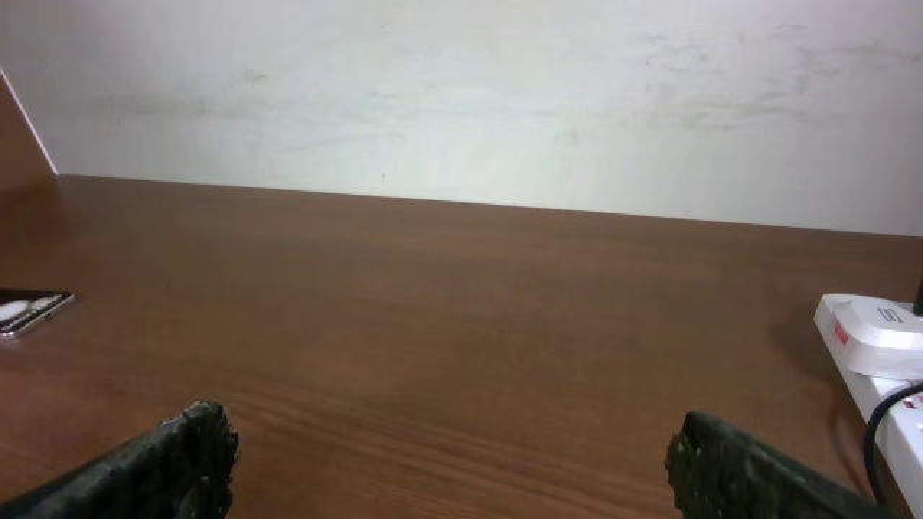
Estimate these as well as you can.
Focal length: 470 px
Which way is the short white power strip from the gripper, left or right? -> Right.
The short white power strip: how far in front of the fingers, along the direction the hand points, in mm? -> Approximately 162 millimeters.
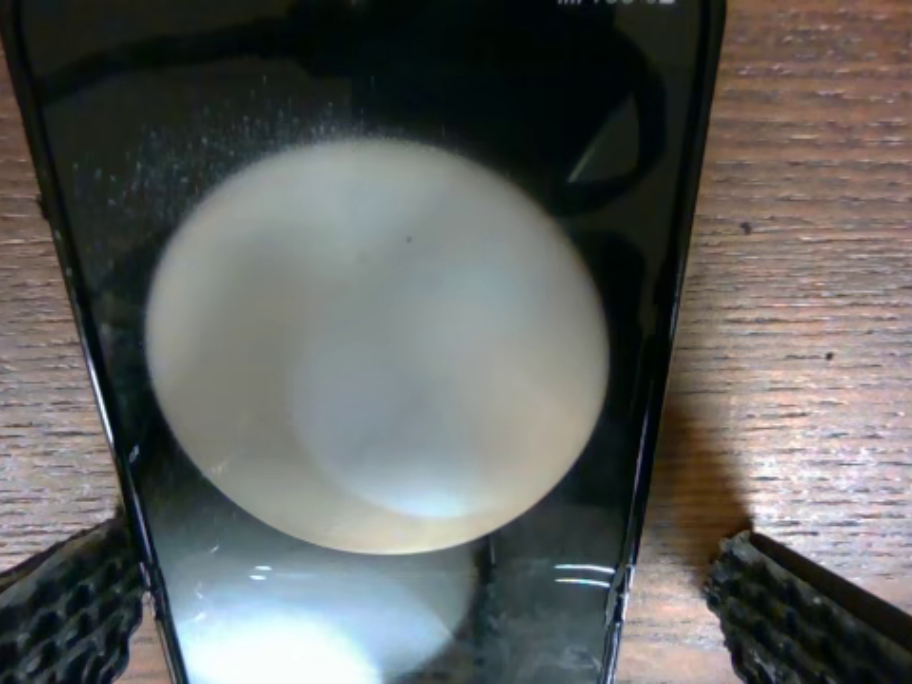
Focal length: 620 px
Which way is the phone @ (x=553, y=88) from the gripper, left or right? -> Right.
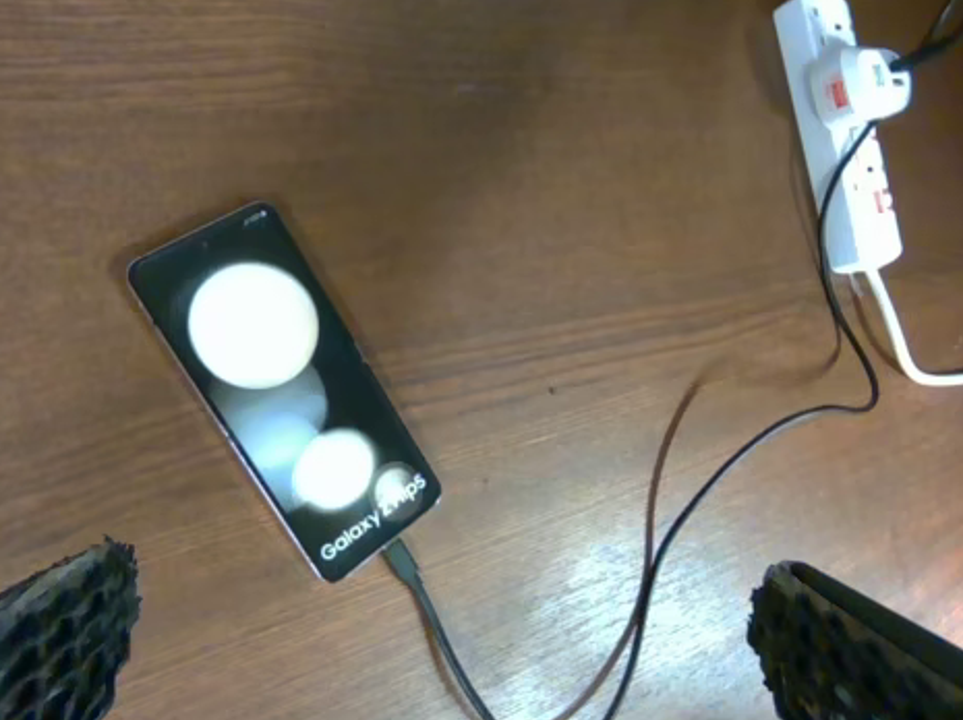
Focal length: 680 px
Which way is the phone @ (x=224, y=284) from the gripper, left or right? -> Left.
